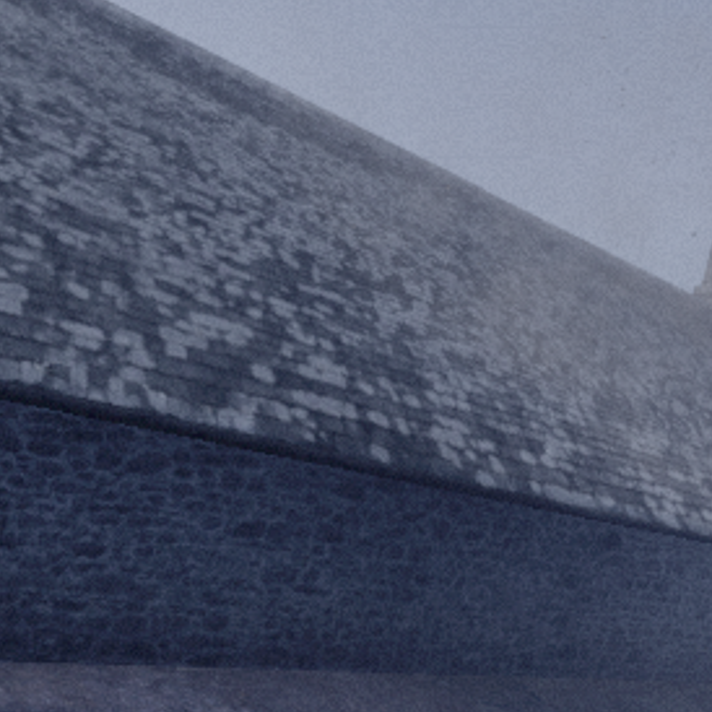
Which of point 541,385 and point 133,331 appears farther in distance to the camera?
point 541,385

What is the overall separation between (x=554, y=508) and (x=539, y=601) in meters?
1.63

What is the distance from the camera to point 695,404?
1961 centimetres

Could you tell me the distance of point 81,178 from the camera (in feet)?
37.9

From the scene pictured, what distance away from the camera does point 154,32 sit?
15295 mm

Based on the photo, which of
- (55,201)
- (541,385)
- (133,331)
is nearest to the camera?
(133,331)

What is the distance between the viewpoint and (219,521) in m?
10.3

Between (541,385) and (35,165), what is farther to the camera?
(541,385)

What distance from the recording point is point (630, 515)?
1444cm

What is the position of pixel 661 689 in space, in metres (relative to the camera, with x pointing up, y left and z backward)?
(-6.06, -5.61, -15.23)

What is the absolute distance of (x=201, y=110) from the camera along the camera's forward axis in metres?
14.9

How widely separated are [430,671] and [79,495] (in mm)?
6141

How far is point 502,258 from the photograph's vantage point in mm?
18436

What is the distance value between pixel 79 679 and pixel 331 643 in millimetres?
3501

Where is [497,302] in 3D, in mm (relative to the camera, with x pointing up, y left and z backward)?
(1108, -2911, -16709)

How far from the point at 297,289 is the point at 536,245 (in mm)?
9348

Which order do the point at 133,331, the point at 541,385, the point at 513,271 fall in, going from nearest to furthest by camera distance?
the point at 133,331
the point at 541,385
the point at 513,271

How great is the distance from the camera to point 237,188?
543 inches

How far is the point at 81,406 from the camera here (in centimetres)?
904

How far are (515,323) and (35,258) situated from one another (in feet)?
31.6

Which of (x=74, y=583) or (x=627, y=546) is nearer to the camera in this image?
(x=74, y=583)

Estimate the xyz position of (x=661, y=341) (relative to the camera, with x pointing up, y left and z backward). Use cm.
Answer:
(40, -783, -2085)

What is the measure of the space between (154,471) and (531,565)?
6.66 metres
